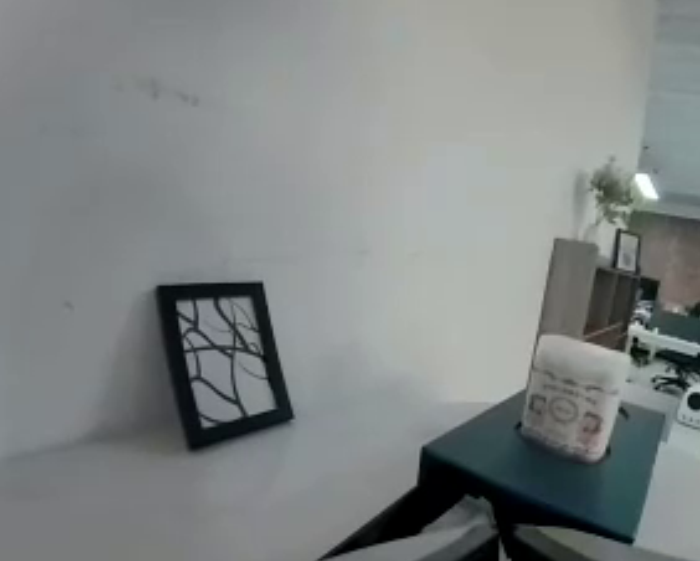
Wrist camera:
Q1. Estimate the true distance between the teal box located at (544,467) and the point at (698,110). Use millimeters. Leave out the unit.
A1. 3799

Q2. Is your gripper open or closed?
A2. I can't tell for sure, because only part of the gripper shows at the bottom edge of the view.

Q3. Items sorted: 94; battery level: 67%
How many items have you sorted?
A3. I have sorted 94 items.

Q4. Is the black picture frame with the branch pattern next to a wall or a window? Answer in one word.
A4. Wall

Q5. What depth would a depth sensor at the camera report for the point at (646,63) (millimeters)? Leave out the unit.
A5. 1345

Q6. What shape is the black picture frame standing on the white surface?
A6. Rectangular

Q7. distance from camera to the teal box located at (544,467) (millimeters)? Leave out the unit.
A7. 204

